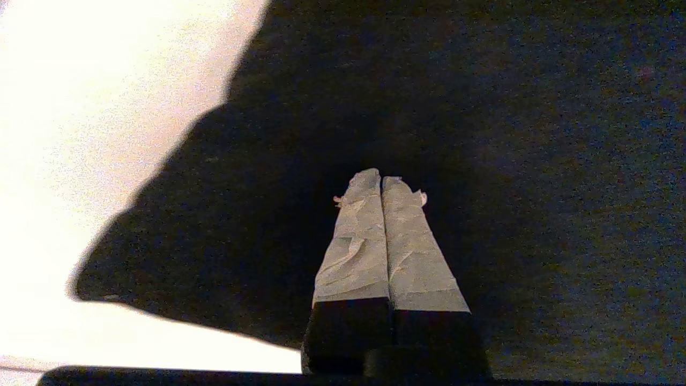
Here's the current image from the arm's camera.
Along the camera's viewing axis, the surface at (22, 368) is 21.1 cm out.
